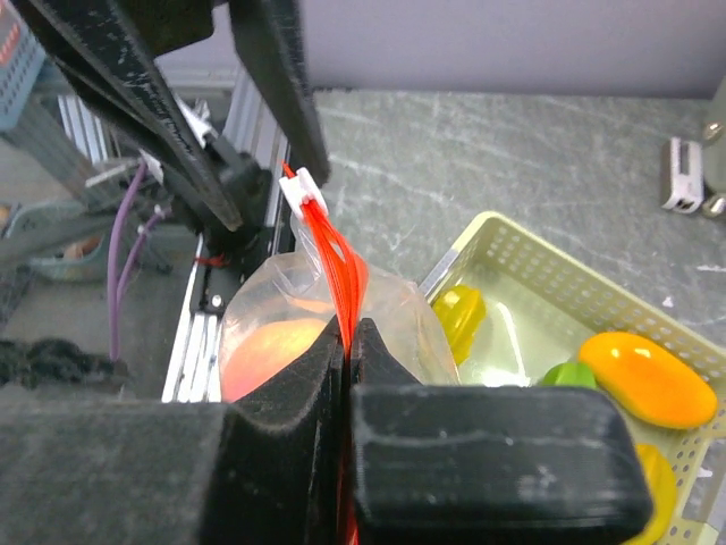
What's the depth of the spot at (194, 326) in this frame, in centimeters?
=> It's 49.0 centimeters away.
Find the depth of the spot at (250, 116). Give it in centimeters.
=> Its depth is about 62.4 centimeters.
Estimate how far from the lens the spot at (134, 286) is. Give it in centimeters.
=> Maybe 137.6 centimeters.
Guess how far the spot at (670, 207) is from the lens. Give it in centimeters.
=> Maybe 54.9 centimeters.
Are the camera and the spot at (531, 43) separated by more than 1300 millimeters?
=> no
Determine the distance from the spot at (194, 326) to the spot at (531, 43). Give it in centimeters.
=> Around 57.0 centimeters.
